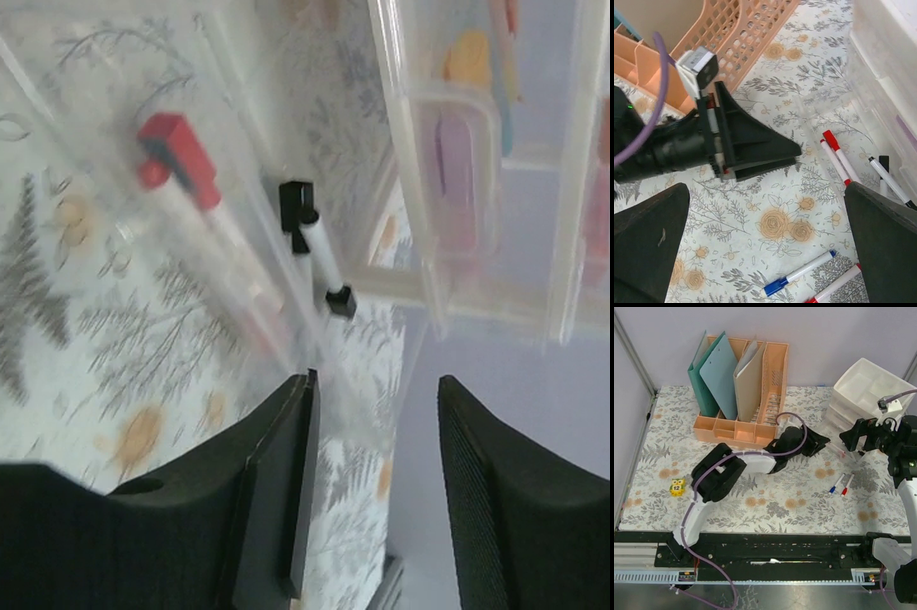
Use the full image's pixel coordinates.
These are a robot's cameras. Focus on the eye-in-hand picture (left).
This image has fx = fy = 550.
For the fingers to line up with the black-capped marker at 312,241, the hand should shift 3.0cm to the left.
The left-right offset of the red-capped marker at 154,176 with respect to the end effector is 6.8cm to the left.
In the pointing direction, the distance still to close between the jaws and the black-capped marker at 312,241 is 10.0cm.
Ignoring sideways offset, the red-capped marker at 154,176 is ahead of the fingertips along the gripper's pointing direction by 5.7cm.
